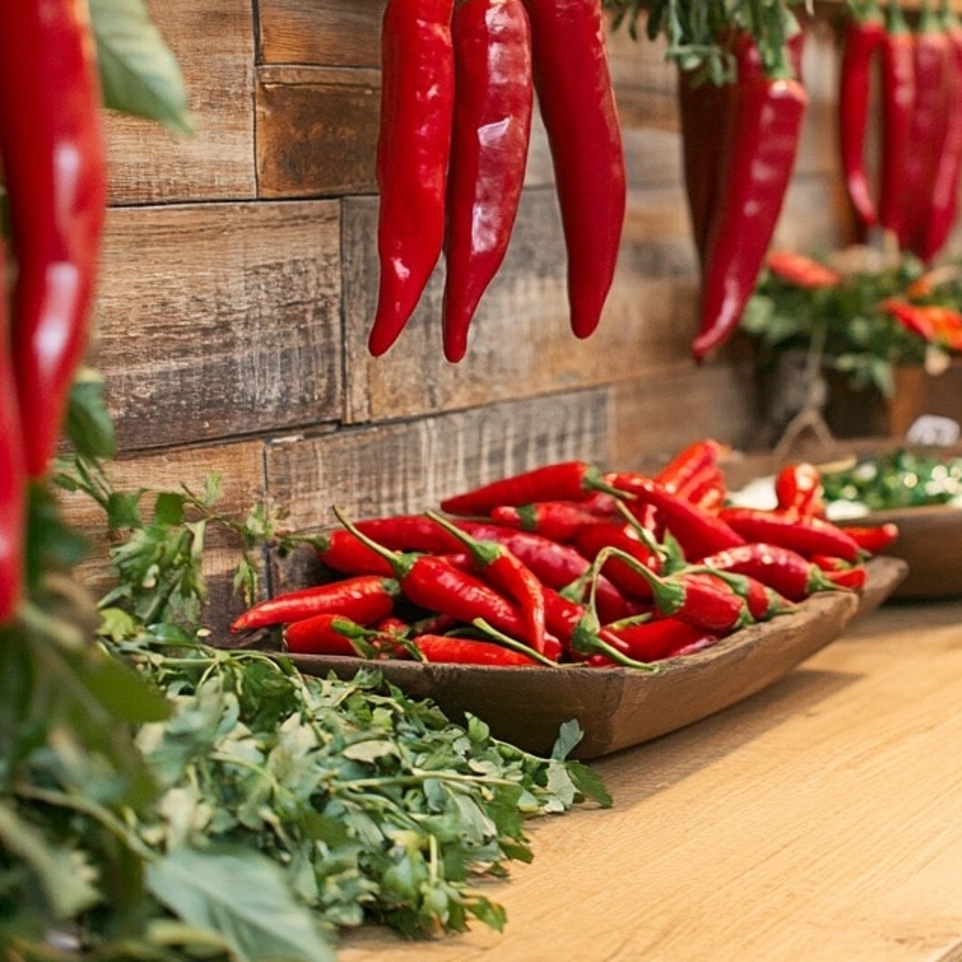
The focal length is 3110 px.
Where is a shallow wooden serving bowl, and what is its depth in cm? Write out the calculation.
Location: (621, 687)
Opposite edges: (270, 647), (899, 580)
Span in the image = √((899 − 270)² + (647 − 580)²) = 633 px
Real span ≈ 25.4 cm
Distance = focal length × real span / span in the image = 3110 × 25.4 / 633 = 124.8 cm
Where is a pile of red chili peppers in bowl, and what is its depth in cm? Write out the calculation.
Location: (574, 571)
Opposite edges: (231, 624), (893, 532)
Span in the image = √((893 − 231)² + (624 − 532)²) = 668 px
Real span ≈ 28.7 cm
Distance = focal length × real span / span in the image = 3110 × 28.7 / 668 = 133.6 cm
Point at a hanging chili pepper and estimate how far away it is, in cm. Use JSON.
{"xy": [485, 126], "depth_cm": 134.3}
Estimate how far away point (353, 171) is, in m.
1.443
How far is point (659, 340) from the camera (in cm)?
172.2
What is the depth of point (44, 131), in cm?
97.1
